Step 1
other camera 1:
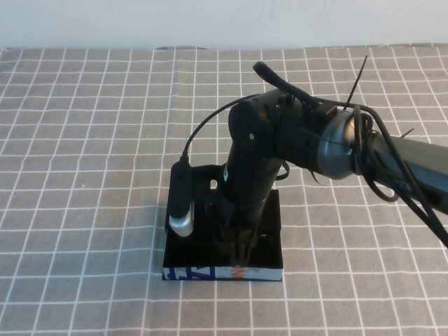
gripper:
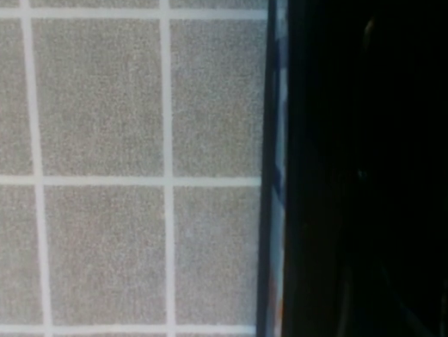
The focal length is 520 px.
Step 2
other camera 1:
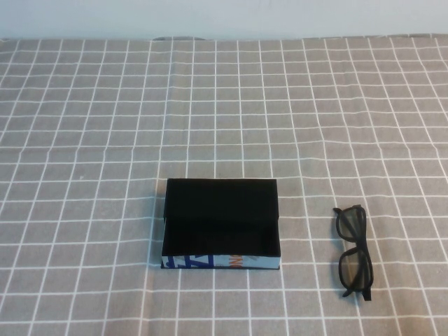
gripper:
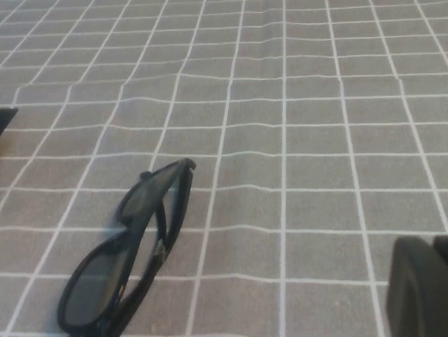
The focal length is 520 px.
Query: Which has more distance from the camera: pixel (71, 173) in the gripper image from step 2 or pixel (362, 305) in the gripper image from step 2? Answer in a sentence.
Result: The more distant is pixel (71, 173) in the gripper image from step 2.
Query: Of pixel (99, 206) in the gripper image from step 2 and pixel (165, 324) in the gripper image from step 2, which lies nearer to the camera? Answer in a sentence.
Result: The nearer one is pixel (165, 324) in the gripper image from step 2.
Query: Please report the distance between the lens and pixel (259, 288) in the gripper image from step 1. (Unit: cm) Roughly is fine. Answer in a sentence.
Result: That's 16cm.
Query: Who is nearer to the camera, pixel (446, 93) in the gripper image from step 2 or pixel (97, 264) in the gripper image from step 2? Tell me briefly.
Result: Pixel (97, 264) in the gripper image from step 2.
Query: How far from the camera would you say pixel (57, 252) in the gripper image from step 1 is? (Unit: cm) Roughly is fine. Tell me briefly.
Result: Looks like 16cm.
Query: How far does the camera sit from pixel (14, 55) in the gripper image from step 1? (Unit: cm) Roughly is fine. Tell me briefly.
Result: Roughly 15cm.
